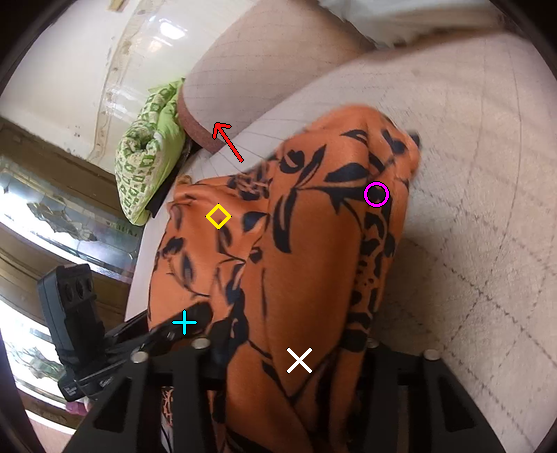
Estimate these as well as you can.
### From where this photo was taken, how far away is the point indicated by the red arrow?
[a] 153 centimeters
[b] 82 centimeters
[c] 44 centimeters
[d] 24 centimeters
c

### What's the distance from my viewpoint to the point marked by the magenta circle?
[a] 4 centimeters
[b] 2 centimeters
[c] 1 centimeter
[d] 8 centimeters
d

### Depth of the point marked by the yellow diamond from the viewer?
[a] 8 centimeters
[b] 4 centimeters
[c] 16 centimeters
c

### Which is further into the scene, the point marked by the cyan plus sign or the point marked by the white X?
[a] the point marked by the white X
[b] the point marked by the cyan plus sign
b

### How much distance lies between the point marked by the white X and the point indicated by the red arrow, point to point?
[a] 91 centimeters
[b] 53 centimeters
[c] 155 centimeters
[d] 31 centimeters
b

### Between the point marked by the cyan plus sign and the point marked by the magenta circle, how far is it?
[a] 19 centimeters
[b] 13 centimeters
b

